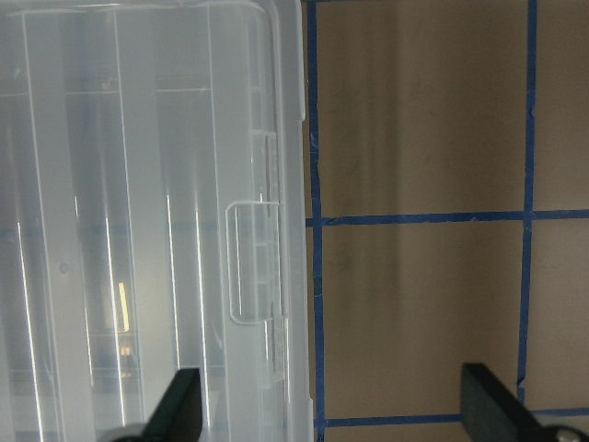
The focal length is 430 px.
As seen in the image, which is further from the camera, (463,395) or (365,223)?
(365,223)

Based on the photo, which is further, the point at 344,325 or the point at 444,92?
the point at 344,325

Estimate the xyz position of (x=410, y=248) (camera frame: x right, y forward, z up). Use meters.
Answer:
(0.128, 0.479, -0.030)

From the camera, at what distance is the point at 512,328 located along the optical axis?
0.492 m

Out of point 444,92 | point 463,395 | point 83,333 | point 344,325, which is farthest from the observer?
point 344,325

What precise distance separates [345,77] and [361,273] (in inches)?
8.39

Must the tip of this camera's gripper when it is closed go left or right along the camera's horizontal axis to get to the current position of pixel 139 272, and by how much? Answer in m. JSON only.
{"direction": "left", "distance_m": 0.169}

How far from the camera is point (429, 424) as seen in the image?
0.505 m

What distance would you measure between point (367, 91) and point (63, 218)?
0.337m

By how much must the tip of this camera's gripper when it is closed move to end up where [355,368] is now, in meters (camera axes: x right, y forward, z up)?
(0.057, 0.335, -0.113)

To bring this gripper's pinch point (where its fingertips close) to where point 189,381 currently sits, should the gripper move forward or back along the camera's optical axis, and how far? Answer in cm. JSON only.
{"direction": "back", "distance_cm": 2.5}

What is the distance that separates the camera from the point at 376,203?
472 mm

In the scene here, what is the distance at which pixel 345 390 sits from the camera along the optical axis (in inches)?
19.59

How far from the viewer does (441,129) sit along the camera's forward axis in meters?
0.463

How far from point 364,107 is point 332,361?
287mm

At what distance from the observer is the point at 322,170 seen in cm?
46.6

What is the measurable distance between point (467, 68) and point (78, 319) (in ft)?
1.568

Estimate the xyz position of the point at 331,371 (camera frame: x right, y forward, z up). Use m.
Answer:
(0.041, 0.494, -0.174)

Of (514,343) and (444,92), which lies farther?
(514,343)

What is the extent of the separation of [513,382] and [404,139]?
0.311 metres

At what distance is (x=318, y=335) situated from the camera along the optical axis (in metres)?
0.489

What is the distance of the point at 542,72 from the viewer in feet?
1.501

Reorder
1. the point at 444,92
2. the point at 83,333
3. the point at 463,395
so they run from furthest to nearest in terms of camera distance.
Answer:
1. the point at 444,92
2. the point at 83,333
3. the point at 463,395

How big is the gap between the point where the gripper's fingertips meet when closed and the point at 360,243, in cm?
32.4

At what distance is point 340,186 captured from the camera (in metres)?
0.469

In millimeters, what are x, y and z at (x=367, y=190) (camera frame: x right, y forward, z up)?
(78, 470, 34)

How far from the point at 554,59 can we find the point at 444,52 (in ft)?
0.390
